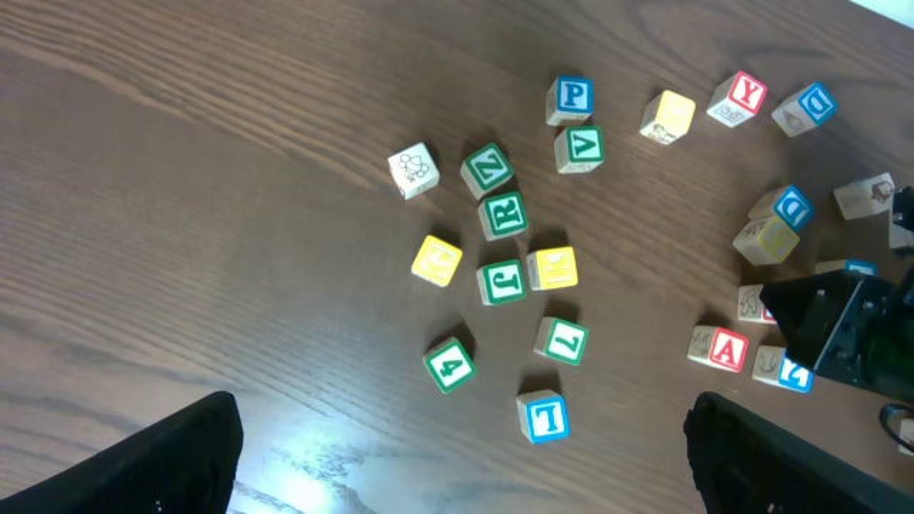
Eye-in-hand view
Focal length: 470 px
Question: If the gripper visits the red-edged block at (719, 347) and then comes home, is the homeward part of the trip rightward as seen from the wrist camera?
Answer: no

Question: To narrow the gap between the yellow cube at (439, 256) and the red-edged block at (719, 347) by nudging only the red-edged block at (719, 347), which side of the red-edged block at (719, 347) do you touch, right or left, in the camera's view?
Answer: right

